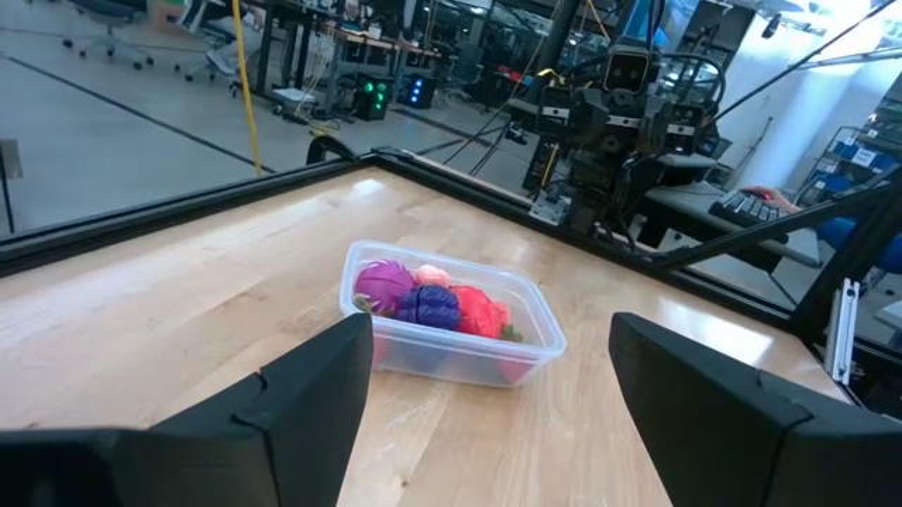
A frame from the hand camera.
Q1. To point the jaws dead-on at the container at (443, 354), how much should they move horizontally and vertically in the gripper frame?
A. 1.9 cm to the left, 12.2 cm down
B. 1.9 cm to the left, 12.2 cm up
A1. A

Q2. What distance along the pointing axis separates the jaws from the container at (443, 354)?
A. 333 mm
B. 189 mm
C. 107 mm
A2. B

